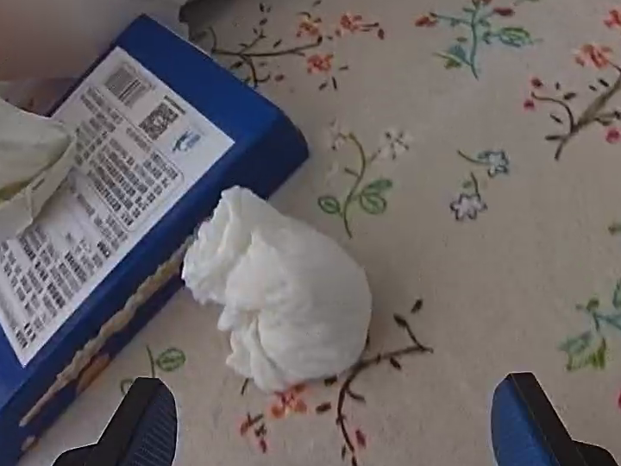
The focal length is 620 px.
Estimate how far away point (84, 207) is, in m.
0.185
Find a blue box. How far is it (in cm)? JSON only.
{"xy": [94, 255], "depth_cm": 17.5}
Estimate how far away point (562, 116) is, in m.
0.170
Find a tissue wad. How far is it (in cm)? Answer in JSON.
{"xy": [287, 297], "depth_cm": 13.9}
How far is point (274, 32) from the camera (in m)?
0.230
